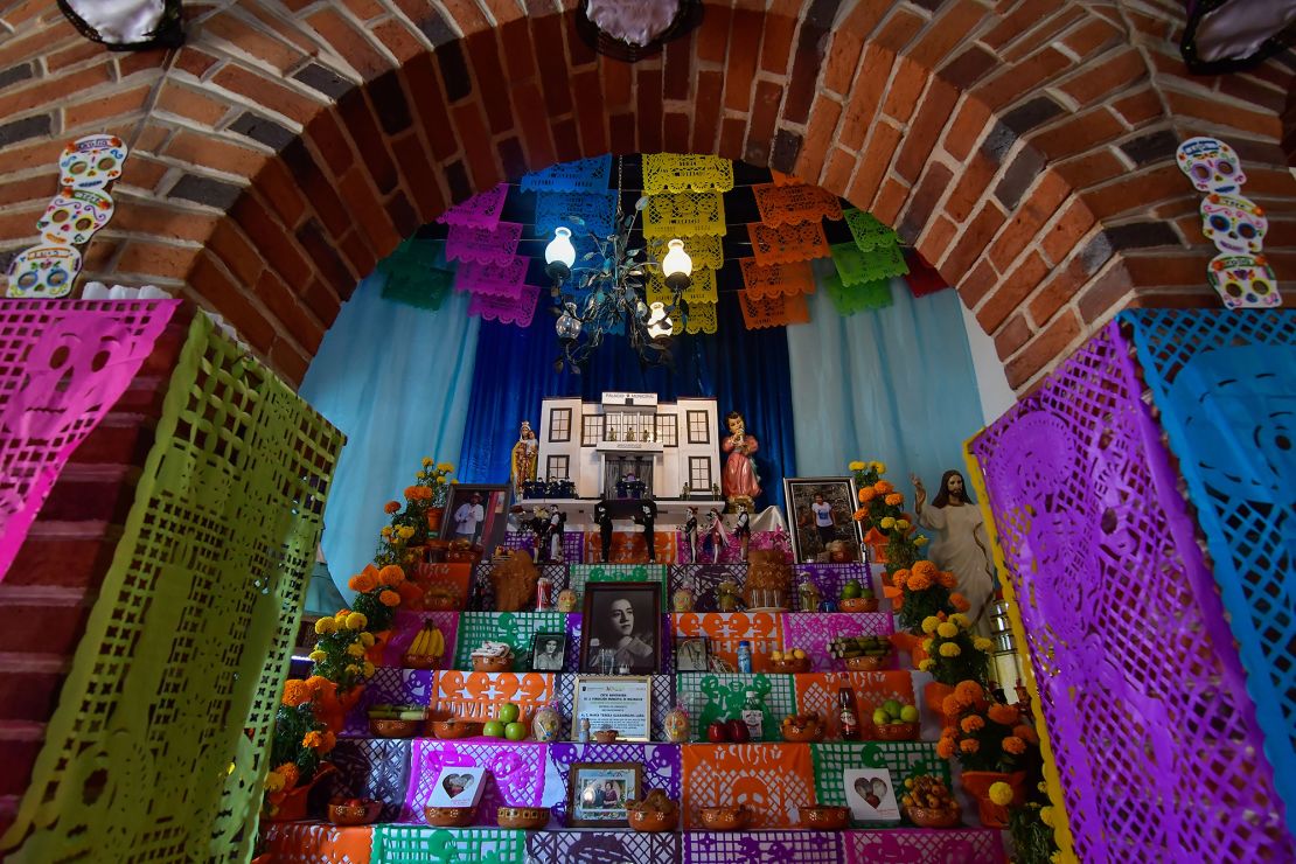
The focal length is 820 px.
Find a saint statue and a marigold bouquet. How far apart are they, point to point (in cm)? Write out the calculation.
Saint statue: at (959, 542), depth: about 459.2 cm
Marigold bouquet: at (982, 731), depth: about 295.7 cm
Difference across the image: about 70.6 cm
Depth difference = 459.2 - 295.7 = 163.5 cm
Total distance = sqrt(difference across the image^2 + depth difference^2) = sqrt(70.6^2 + 163.5^2) = 178.1 cm
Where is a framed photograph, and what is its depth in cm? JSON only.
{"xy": [621, 628], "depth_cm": 363.3}
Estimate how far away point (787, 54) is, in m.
1.71
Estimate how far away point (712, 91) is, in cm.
178.6
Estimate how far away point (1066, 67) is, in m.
1.60
